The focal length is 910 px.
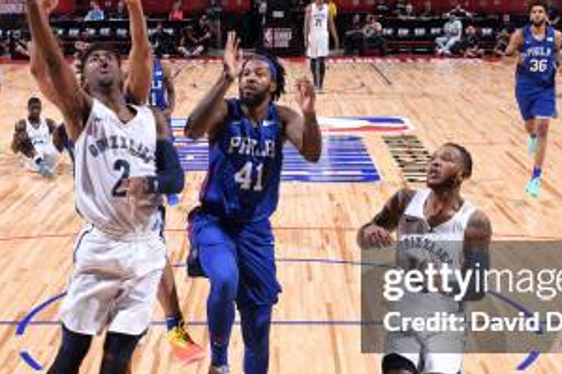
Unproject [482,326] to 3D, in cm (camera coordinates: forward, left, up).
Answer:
(630, -137, -95)

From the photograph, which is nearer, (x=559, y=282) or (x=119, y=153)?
(x=119, y=153)

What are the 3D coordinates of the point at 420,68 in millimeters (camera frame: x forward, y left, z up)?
(21760, -3305, 2820)

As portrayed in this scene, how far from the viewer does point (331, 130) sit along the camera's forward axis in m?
13.6

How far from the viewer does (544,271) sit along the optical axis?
767cm

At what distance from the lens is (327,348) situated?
5.88m

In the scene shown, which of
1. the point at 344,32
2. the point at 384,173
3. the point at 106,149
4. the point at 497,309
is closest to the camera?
the point at 106,149

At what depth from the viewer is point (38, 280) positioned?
23.3ft

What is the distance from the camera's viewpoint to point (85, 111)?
12.6 ft

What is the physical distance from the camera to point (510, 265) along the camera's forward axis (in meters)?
7.61

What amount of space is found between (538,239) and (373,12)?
1779 centimetres

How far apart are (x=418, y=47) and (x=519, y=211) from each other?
16389mm

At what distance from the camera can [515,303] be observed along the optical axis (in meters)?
6.70

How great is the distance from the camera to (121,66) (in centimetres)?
402

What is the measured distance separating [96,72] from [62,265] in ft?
12.7

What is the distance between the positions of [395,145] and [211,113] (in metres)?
8.38

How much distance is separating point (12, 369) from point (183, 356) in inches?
50.7

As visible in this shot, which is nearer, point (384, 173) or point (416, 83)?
point (384, 173)

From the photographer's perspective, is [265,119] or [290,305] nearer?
[265,119]

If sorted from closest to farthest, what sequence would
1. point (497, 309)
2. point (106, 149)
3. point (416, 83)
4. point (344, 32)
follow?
point (106, 149) → point (497, 309) → point (416, 83) → point (344, 32)

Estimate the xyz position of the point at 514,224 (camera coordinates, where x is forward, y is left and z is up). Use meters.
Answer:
(8.69, -2.20, -0.35)

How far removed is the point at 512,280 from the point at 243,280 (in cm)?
352

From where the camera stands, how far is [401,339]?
381 centimetres
